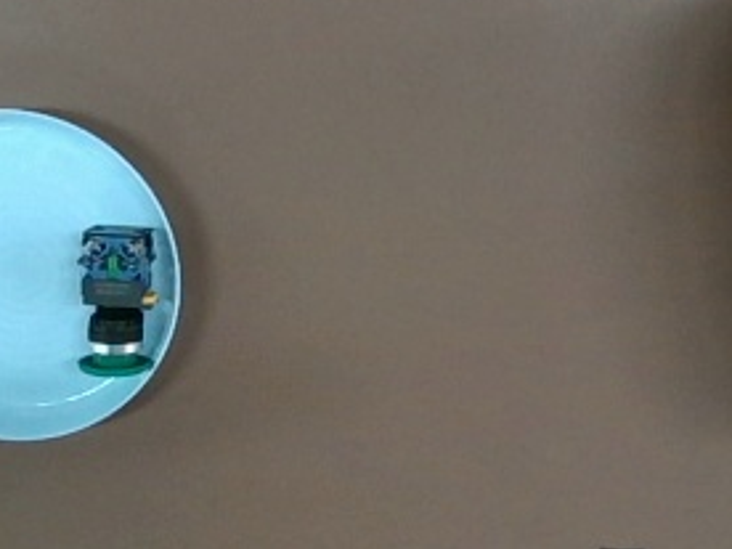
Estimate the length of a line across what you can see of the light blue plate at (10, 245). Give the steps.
Real size ≈ 18.3 cm
Edge pixels: (10, 110), (10, 438)
Size in the image = 438 - 110 = 328 px
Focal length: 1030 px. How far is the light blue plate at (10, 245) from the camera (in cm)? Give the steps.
Distance from the camera = focal length · real size / size in the image = 1030 · 18.3 / 328 = 57.5 cm
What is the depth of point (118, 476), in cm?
58.9
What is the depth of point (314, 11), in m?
0.546
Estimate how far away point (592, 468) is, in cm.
58.3
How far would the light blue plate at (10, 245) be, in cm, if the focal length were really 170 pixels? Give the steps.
Distance from the camera = focal length · real size / size in the image = 170 · 18.3 / 328 = 9.5 cm
